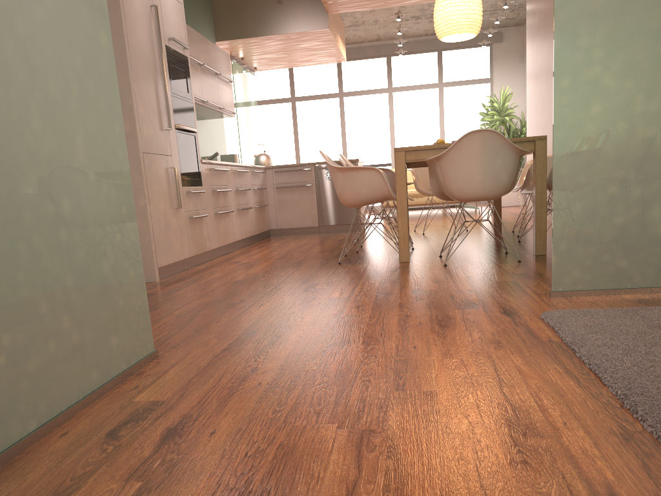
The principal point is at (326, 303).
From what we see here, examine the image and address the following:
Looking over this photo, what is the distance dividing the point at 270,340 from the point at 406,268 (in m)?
1.82

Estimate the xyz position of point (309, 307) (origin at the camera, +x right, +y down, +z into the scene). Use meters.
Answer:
(-0.08, 0.02, 2.81)

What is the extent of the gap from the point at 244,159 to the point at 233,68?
1.35 meters

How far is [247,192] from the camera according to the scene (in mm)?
6459

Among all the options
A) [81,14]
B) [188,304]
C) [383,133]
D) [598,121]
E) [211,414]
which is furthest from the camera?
[383,133]

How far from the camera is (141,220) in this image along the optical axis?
4.00m

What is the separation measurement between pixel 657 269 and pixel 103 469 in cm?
242

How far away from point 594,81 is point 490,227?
406cm

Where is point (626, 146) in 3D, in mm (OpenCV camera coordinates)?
(1300, -680, 2468)

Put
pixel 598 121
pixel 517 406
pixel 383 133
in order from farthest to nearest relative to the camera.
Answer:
pixel 383 133, pixel 598 121, pixel 517 406

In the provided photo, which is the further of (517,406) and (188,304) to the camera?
(188,304)

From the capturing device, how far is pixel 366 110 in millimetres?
11867

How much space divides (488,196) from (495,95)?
8191 millimetres

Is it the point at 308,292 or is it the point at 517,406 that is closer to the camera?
the point at 517,406

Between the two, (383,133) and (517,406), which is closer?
(517,406)

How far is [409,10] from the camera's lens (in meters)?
9.63

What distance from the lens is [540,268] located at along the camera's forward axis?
3.44 m

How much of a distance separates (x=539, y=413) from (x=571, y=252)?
144 cm

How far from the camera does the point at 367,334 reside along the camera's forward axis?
2.22m

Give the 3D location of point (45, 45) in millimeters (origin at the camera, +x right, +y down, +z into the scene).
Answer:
(-761, -699, 1545)

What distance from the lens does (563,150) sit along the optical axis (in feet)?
8.23

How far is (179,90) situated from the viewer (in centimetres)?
463

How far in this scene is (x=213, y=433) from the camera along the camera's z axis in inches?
55.2
